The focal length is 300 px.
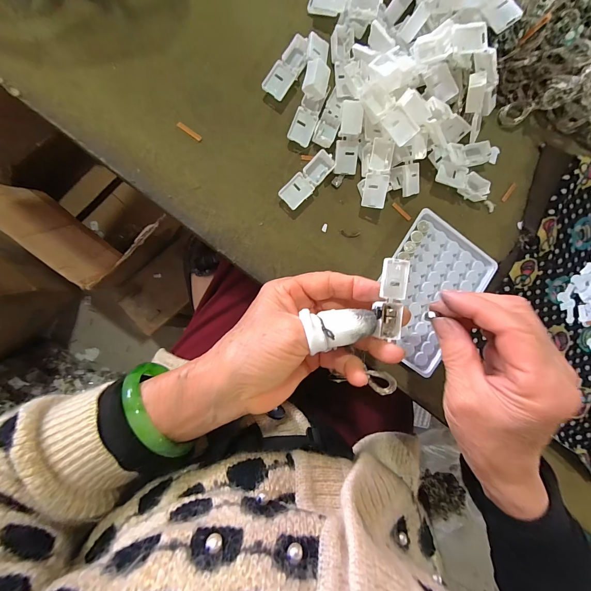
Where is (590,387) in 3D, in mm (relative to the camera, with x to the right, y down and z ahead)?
(296, 93, 299)

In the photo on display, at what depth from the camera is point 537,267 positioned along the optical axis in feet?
0.96

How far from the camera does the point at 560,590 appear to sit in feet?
0.67

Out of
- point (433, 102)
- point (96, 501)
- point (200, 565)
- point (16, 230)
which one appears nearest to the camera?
point (200, 565)

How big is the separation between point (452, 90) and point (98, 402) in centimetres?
37.3

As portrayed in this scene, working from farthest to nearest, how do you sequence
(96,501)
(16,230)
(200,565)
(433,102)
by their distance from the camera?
(16,230) → (433,102) → (96,501) → (200,565)

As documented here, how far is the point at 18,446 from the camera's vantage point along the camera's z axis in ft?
0.63

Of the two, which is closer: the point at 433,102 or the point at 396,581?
the point at 396,581

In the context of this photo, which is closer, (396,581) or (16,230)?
(396,581)

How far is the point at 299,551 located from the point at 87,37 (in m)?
0.39

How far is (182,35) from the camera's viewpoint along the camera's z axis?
0.25 meters

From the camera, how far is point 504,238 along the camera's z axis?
294 mm

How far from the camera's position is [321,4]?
25.2 cm

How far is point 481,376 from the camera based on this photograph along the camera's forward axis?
18.8 centimetres

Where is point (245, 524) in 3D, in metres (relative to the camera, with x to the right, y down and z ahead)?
(-0.027, 0.124, 0.161)

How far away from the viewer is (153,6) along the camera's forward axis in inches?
9.57

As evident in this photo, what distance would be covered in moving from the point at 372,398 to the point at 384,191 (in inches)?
10.29

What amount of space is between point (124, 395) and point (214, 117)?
22.9cm

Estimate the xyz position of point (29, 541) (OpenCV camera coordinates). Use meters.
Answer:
(-0.158, 0.146, 0.177)

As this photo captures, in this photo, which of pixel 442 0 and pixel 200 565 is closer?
pixel 200 565

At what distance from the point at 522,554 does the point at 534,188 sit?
1.034 ft

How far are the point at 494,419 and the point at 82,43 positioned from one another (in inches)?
15.85

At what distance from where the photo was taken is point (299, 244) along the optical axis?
10.39 inches
